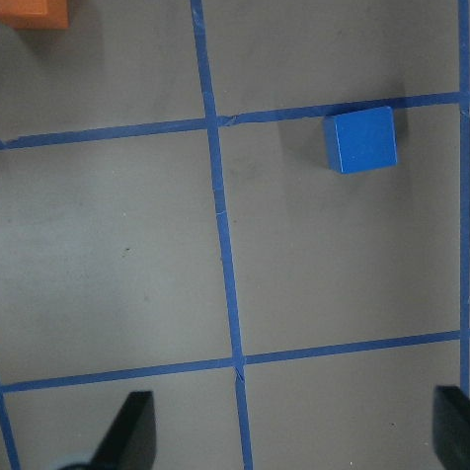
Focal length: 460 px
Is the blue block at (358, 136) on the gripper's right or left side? right
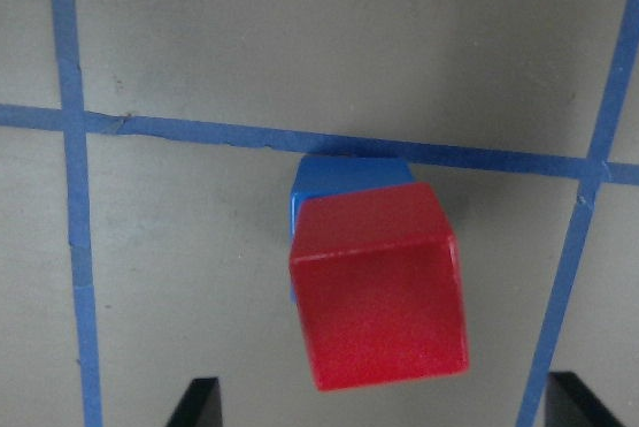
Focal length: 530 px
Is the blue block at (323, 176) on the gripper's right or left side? left
